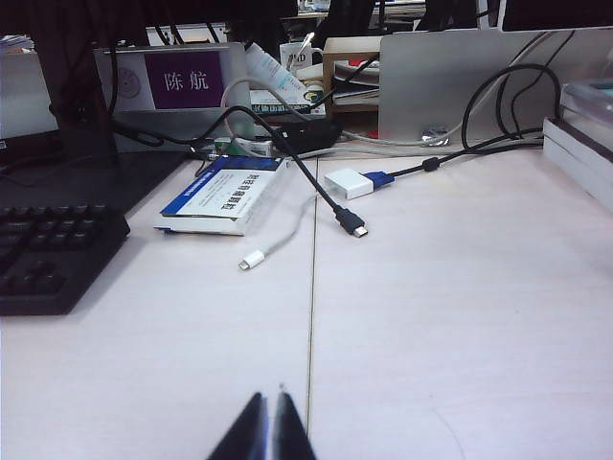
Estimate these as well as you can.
**Question:** Tell me the distance from the viewpoint to the blue-and-white box @ (222, 195).
**Answer:** 50.6cm

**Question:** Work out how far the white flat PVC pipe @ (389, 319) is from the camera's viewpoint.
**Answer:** no white flat PVC pipe in view

